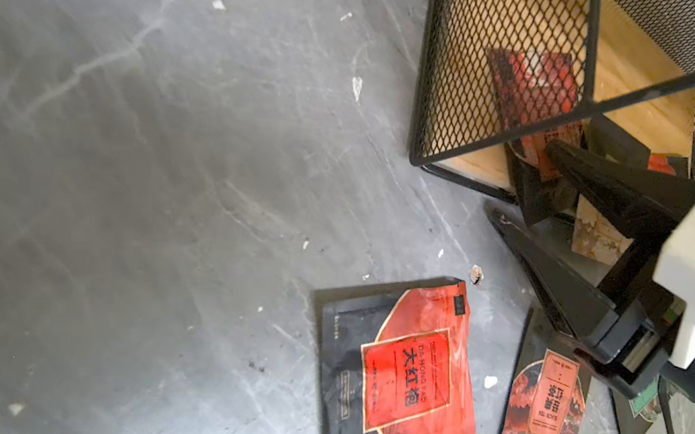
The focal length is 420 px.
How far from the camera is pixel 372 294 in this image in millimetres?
194

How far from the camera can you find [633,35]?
11.63 inches

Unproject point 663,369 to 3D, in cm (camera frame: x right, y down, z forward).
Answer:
(15.2, 6.9, 17.8)

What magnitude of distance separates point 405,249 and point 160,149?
0.357 feet

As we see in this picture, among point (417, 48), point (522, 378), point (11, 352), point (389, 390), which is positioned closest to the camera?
point (11, 352)

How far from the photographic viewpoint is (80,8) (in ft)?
0.496

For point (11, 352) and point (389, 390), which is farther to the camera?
point (389, 390)

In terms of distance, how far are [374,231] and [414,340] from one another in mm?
54

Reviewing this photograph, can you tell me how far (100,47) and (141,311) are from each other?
0.266ft

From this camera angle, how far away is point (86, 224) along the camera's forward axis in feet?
0.485

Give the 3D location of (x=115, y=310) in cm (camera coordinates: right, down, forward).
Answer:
(-7.3, 2.9, 15.0)

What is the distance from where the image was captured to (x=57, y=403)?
5.57 inches

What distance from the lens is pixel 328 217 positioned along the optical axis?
0.186m

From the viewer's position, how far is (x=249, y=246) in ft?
0.559

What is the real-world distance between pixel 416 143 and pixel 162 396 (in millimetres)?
143

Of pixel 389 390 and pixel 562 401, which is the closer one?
pixel 389 390

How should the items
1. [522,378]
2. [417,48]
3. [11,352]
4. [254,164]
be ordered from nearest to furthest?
[11,352] → [254,164] → [417,48] → [522,378]

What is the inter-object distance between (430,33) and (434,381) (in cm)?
16.5

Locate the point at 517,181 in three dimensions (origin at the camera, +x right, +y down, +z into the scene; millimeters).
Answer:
(93, -18, 219)

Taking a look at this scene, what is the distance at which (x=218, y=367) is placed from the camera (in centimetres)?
16.3

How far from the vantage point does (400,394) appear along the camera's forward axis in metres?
0.196

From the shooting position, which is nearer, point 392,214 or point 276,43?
point 276,43
